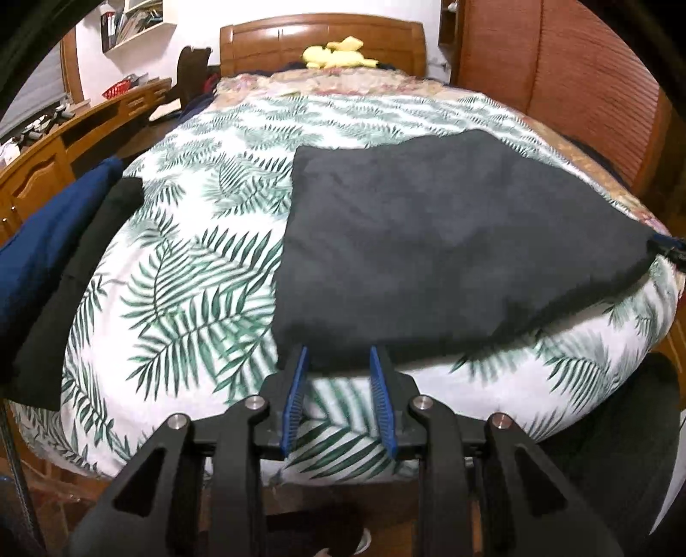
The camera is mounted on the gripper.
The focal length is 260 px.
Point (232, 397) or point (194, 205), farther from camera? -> point (194, 205)
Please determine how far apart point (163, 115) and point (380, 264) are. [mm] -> 1642
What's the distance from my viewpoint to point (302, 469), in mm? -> 119
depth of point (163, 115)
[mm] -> 1005
